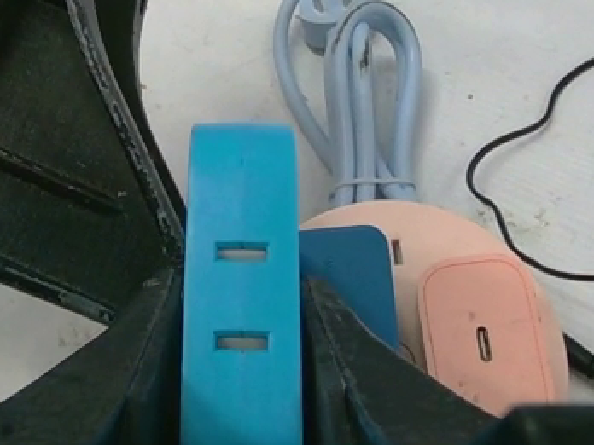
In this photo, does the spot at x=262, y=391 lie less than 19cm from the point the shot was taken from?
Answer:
yes
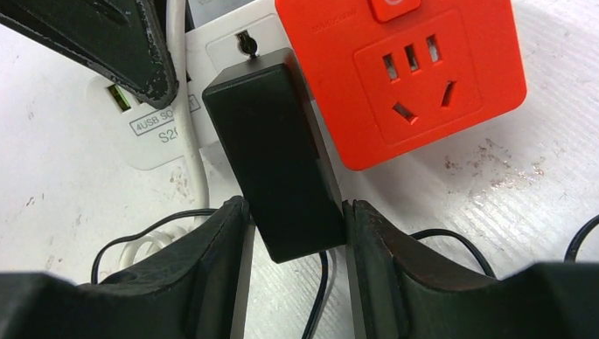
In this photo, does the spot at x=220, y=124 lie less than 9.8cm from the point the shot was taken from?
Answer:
no
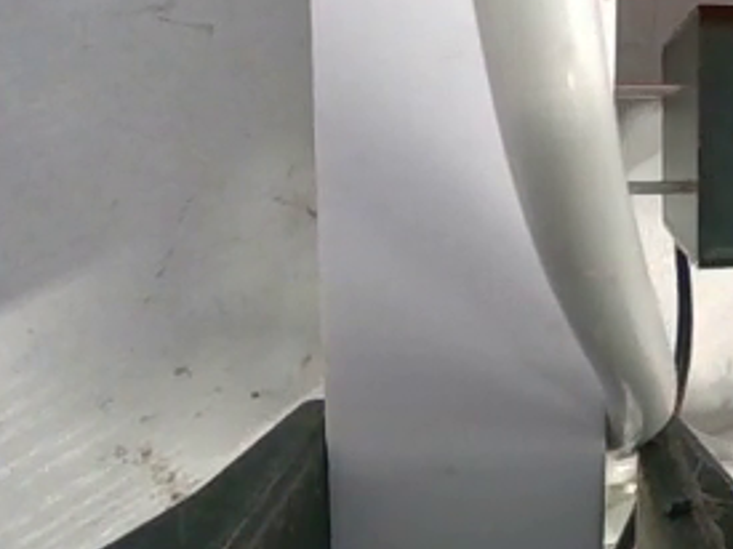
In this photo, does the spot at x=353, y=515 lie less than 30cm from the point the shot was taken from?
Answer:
yes
